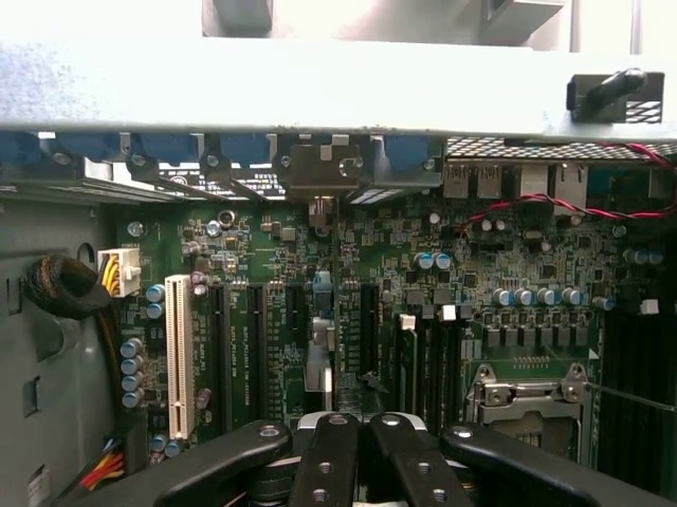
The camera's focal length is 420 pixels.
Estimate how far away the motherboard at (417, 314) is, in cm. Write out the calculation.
True size ≈ 27.3 cm
Edges: (122, 314), (604, 314)
Size in pixels = 604 - 122 = 482 px
Distance from the camera = focal length · true size / size in pixels = 420 · 27.3 / 482 = 23.8 cm
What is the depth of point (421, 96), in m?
0.077
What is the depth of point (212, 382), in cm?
22.9
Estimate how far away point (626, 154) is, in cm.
18.8
